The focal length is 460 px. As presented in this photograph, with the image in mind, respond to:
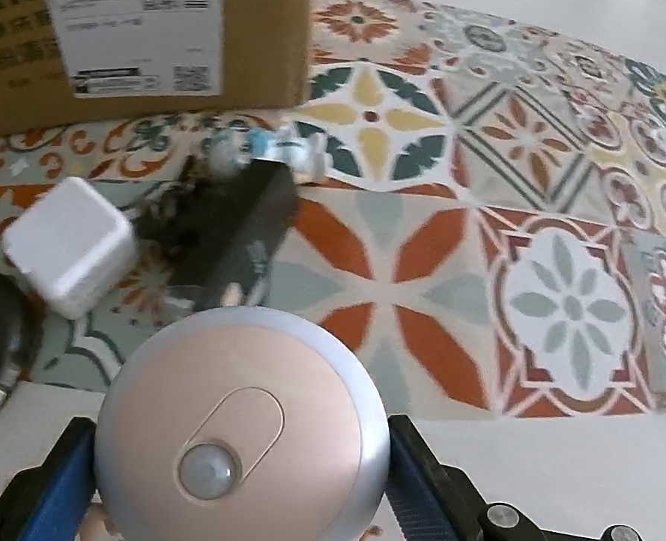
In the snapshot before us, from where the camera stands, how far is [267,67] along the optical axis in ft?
0.662

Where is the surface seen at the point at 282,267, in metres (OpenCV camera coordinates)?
(-0.020, -0.001, 0.188)

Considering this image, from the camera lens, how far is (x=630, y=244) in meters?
0.218

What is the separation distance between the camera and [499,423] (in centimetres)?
16.7

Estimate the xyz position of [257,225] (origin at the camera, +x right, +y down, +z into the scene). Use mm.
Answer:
(-27, -16, 165)

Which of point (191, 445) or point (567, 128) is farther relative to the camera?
point (567, 128)

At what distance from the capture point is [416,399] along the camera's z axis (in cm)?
16.8

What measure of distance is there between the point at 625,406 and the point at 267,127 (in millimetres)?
219

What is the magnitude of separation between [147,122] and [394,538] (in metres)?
0.224

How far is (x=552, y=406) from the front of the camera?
0.565ft

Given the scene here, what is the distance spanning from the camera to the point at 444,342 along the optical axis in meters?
0.180

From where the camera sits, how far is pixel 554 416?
170 mm

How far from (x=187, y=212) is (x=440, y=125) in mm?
145

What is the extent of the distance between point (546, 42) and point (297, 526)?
1.201 ft

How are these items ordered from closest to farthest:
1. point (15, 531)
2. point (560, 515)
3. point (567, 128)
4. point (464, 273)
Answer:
point (15, 531) → point (560, 515) → point (464, 273) → point (567, 128)

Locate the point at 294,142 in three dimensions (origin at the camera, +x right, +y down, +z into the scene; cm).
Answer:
(-1.6, -5.6, 19.8)

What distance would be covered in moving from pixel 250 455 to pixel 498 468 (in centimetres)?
11.5

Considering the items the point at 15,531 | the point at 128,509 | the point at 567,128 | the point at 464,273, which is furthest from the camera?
the point at 567,128

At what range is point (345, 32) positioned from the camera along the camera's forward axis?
0.898 ft

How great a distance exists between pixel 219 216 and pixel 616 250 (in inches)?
7.93

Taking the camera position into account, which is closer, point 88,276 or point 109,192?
point 88,276

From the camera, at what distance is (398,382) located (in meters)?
0.171

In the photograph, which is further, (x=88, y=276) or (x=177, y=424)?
(x=88, y=276)
